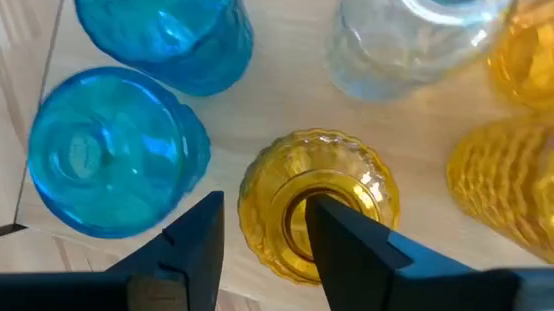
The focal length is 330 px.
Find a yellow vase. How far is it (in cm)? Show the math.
Location: (317, 161)
Edge pixels: (251, 247), (375, 153)
Size in the image = sqrt((375 - 251)^2 + (247 - 153)^2) = 156 px
True size: about 5.8 cm
Depth = focal length * true size / size in the image = 330 * 5.8 / 156 = 12.3 cm
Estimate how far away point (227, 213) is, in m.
0.203
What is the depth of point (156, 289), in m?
0.044
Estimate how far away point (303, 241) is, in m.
0.109
